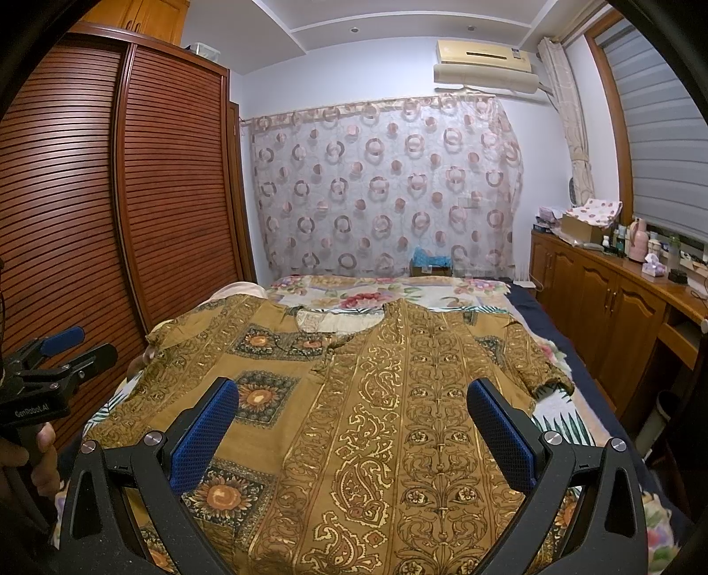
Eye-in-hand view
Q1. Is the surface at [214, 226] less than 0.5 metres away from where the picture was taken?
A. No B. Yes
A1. A.

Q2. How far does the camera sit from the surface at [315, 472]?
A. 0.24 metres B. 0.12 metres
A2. A.

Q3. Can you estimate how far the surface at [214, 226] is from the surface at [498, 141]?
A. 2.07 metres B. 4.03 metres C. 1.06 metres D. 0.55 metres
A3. A.

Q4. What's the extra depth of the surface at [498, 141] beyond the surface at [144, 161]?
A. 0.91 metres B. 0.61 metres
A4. A.

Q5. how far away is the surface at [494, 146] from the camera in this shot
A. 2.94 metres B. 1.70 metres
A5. B.

